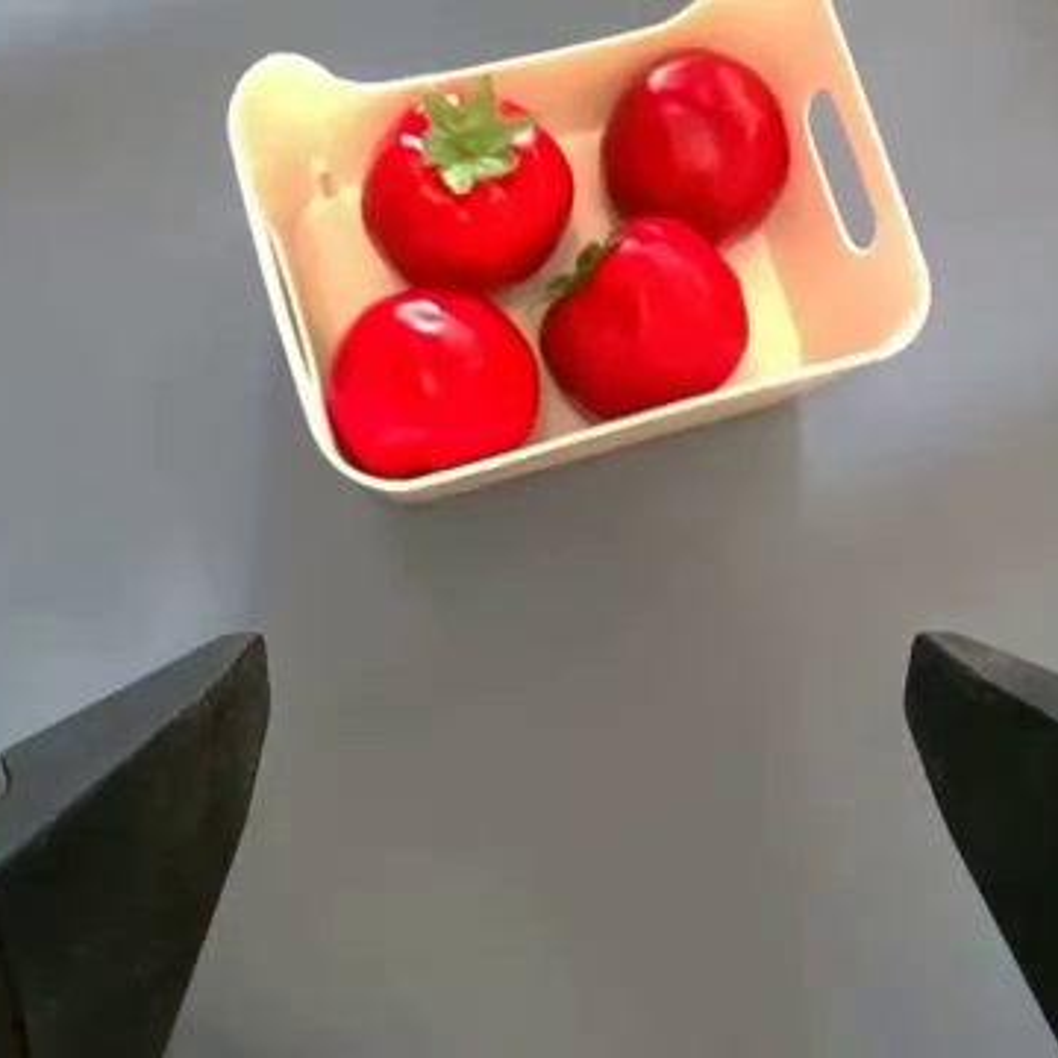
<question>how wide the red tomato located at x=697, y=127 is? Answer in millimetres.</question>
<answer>64 mm.</answer>
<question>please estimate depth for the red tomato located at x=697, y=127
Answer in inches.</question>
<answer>12.5 in.</answer>
